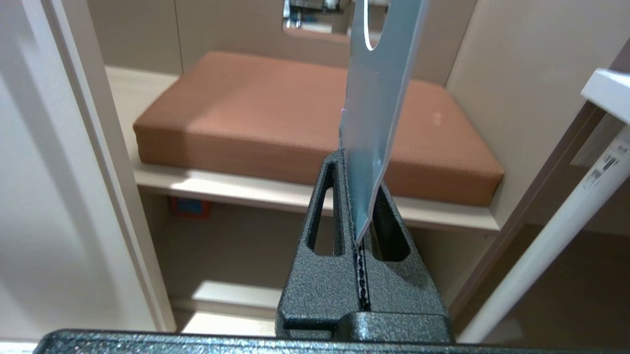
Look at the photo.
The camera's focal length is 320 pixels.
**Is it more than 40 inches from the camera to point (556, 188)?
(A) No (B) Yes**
(A) No

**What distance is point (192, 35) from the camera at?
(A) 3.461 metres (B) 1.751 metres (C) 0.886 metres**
(C) 0.886 metres

